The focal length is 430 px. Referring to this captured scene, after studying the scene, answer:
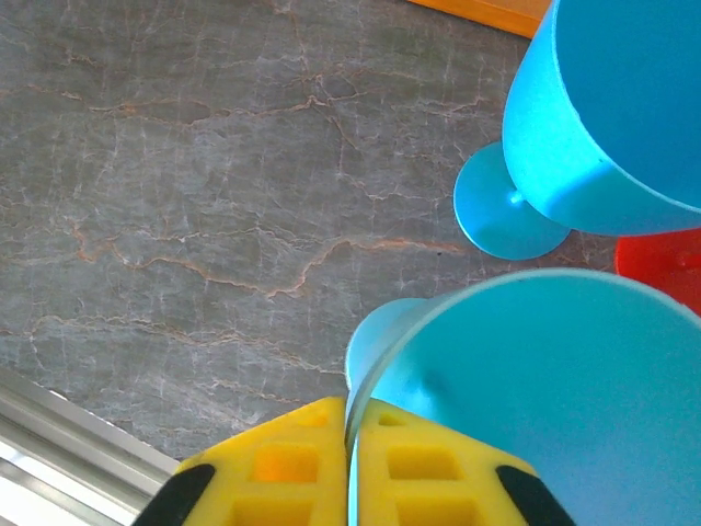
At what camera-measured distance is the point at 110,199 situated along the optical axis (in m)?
0.280

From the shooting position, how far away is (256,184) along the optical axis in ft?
0.899

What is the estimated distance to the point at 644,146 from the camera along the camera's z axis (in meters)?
0.167

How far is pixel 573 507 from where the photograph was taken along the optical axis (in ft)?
0.356

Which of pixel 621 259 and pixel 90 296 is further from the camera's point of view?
pixel 90 296

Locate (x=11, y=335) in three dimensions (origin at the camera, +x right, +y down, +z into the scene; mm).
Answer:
(-223, 50, 276)

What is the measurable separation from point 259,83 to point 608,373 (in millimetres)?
259

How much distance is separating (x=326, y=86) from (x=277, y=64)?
0.037 metres

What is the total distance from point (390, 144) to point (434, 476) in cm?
22.6

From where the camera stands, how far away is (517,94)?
128 mm

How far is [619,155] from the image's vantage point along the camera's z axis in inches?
7.02

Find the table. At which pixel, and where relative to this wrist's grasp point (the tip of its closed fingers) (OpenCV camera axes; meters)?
[164, 219], offset (-0.123, -0.061, 0.183)

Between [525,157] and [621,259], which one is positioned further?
[621,259]

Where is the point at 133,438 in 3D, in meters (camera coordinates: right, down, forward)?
(-0.139, 0.112, 0.266)

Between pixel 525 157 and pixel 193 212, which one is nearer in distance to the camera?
pixel 525 157

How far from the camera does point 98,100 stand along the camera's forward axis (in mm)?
287

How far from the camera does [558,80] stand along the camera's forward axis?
0.099m

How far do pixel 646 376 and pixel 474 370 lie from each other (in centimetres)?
4.0
